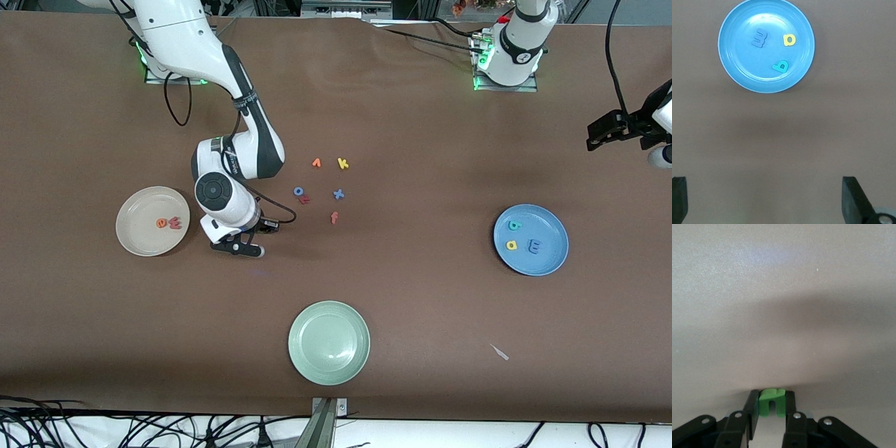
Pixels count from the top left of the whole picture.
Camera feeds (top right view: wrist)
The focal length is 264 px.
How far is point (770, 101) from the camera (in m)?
0.587
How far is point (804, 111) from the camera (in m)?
0.591
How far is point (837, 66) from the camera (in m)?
0.569
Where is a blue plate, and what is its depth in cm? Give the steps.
Position in the image: (741, 69)
Edge pixels: (717, 45), (814, 45)
Apparent size = 814 - 717 = 97 px
Actual size ≈ 19.8 cm
Distance = focal length × actual size / apparent size = 264 × 19.8 / 97 = 53.9 cm
